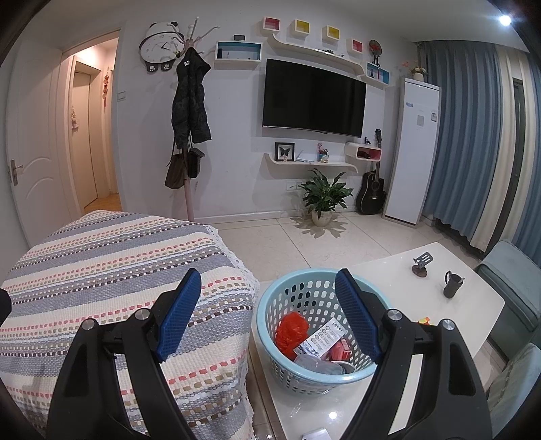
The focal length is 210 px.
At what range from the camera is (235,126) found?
1576 millimetres

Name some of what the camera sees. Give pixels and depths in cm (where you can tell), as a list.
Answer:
- red packet [339, 348]: 39.2 cm
- blue basket [270, 333]
- striped cloth [101, 257]: 29.4 cm
- light-blue perforated basket [314, 335]: 39.5 cm
- bench [382, 270]: 80.1 cm
- white counter [399, 270]: 79.4 cm

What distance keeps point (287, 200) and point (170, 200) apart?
43.00 inches

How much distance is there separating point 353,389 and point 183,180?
148.7cm

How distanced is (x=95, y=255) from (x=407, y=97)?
2553mm

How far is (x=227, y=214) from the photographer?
75.11 inches

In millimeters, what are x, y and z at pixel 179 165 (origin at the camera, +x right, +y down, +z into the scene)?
(-620, -374, 1309)

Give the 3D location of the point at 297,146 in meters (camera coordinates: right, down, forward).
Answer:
(0.251, -0.673, 1.808)

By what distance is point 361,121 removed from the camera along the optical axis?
1794 mm

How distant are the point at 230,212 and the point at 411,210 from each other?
6.486 feet

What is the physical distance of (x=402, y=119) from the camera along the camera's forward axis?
168.1cm

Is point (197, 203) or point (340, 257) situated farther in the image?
point (197, 203)

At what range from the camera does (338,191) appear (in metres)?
1.739

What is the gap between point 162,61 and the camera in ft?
3.659

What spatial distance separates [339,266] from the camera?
1.443 meters

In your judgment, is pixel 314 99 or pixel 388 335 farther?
pixel 314 99

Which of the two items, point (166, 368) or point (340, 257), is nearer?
point (166, 368)

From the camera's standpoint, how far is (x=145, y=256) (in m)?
0.322
